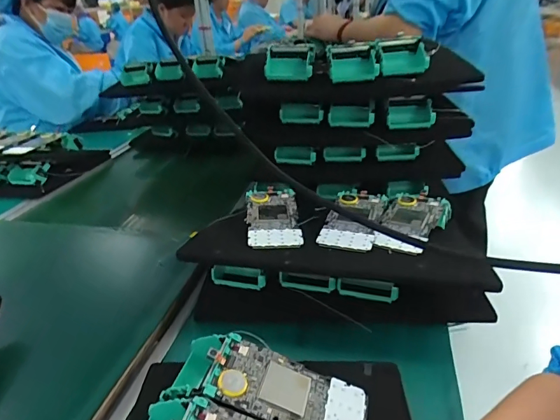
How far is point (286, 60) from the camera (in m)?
0.585
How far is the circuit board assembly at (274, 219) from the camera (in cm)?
54.8
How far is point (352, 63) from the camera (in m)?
0.572
